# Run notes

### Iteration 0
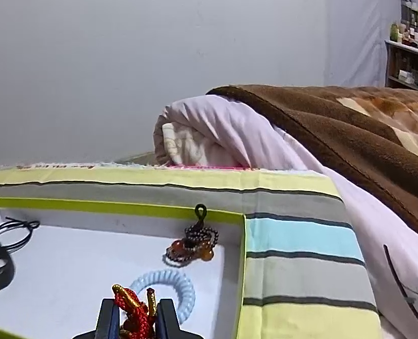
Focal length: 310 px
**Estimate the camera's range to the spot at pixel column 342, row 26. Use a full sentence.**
The image puts the spot at pixel column 342, row 26 at a depth of 1617mm.


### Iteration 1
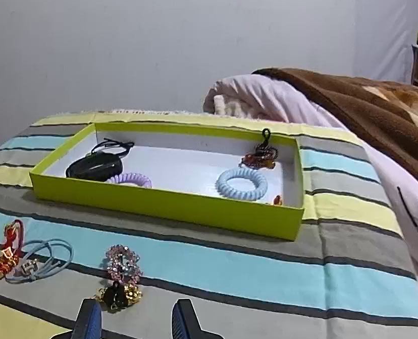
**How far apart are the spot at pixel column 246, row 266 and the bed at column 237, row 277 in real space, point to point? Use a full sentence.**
The segment joining the spot at pixel column 246, row 266 and the bed at column 237, row 277 has a length of 13mm.

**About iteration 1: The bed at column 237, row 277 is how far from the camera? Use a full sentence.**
The scene depth at the bed at column 237, row 277 is 226mm.

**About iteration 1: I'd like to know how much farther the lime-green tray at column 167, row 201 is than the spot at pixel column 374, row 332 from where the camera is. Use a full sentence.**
From the camera, the lime-green tray at column 167, row 201 is more distant than the spot at pixel column 374, row 332 by 89mm.

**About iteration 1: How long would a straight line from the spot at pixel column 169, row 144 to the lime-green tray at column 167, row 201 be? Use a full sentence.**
The estimated distance from the lime-green tray at column 167, row 201 to the spot at pixel column 169, row 144 is 156mm.

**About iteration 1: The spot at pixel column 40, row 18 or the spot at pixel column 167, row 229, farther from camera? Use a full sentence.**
Between the spot at pixel column 40, row 18 and the spot at pixel column 167, row 229, the object deeper in the scene is the spot at pixel column 40, row 18.

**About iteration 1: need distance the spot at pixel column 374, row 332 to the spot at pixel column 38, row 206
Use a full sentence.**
Between the spot at pixel column 374, row 332 and the spot at pixel column 38, row 206, the distance is 337mm.

